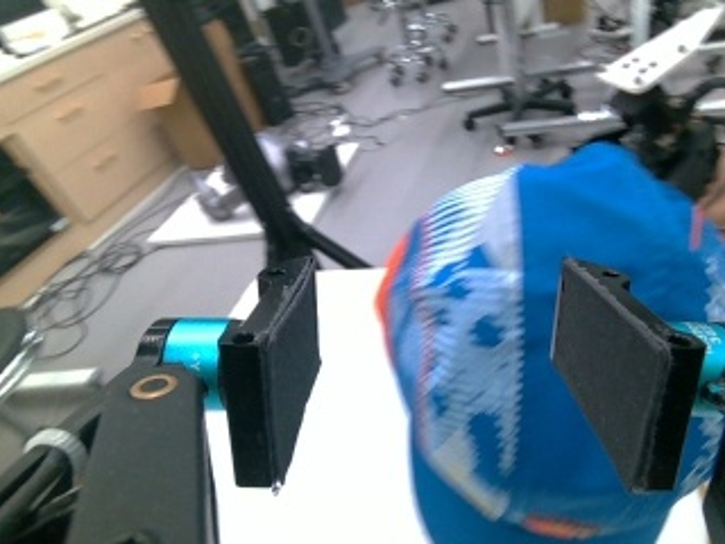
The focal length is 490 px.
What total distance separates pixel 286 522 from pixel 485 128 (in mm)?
2058

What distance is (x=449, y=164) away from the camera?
2030 millimetres

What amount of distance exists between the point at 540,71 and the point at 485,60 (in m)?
0.616

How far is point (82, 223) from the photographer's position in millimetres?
2597

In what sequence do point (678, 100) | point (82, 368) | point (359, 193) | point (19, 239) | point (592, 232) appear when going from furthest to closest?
point (19, 239)
point (359, 193)
point (82, 368)
point (678, 100)
point (592, 232)

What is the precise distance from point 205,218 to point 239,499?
2.069m

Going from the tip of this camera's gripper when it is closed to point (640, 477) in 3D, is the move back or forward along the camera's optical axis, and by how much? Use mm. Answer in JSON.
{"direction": "back", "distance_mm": 39}

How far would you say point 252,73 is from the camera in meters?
2.995

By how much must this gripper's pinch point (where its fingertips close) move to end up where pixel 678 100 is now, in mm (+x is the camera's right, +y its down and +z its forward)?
(185, -116, 187)

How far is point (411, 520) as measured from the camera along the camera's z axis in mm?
363

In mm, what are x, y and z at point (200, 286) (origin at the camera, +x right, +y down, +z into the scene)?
(-632, 58, 1966)

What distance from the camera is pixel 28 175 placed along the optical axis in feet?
7.851

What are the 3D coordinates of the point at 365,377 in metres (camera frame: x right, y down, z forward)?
(0.004, 0.103, 0.484)

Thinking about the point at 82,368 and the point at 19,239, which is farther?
the point at 19,239

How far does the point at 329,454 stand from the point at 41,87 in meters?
2.693

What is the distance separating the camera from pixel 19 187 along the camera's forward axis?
2361mm

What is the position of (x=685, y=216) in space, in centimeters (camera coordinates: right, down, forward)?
(11.9, -2.0, 17.3)

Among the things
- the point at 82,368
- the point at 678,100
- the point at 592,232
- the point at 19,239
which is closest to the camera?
the point at 592,232

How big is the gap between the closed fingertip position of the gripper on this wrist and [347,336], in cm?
43.0

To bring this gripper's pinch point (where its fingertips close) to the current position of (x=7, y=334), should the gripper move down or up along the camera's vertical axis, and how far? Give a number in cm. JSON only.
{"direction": "down", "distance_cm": 11.2}

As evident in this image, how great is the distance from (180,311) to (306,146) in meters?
0.912

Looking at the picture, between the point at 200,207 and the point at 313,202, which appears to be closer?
the point at 313,202

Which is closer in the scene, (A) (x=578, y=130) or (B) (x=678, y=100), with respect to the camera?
(B) (x=678, y=100)

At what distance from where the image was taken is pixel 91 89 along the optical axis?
8.562 feet

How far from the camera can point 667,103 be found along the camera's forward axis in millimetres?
301

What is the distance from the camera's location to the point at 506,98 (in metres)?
2.193

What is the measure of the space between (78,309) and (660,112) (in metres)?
2.352
